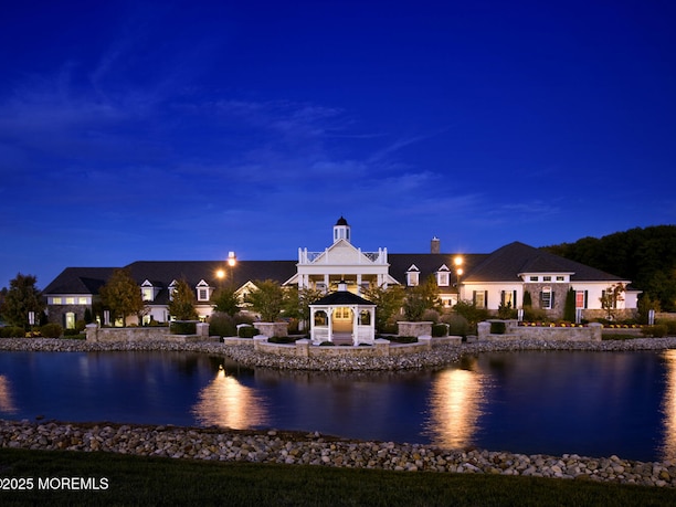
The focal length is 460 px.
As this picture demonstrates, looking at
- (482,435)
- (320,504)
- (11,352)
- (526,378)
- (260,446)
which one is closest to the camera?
(320,504)

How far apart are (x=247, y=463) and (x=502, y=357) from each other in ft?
62.8

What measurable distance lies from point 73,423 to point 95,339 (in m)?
19.9

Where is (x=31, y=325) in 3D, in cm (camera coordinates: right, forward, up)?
(-2296, 3497, -540)

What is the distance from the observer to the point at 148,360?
2459cm

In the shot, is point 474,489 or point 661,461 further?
point 661,461

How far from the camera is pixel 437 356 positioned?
23091 millimetres

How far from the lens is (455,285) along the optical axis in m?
41.6

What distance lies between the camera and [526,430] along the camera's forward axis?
1236 cm

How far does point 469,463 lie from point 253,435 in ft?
17.3

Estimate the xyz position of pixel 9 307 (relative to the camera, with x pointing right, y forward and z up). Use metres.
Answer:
(-24.47, 34.77, -4.05)

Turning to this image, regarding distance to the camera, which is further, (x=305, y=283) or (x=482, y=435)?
(x=305, y=283)

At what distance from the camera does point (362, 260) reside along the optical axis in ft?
118

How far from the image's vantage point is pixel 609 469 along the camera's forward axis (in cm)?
863

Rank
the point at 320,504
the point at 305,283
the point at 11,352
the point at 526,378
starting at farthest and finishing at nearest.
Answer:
the point at 305,283
the point at 11,352
the point at 526,378
the point at 320,504

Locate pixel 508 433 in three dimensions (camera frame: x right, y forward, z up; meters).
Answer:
(4.45, 12.05, -4.70)

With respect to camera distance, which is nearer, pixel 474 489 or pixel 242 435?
pixel 474 489

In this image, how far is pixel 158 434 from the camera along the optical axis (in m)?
10.9

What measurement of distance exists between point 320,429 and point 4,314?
109 ft

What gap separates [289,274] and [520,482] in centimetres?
3670

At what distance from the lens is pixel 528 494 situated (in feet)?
23.2

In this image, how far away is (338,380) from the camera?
62.7 ft

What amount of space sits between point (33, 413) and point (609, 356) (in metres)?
26.5
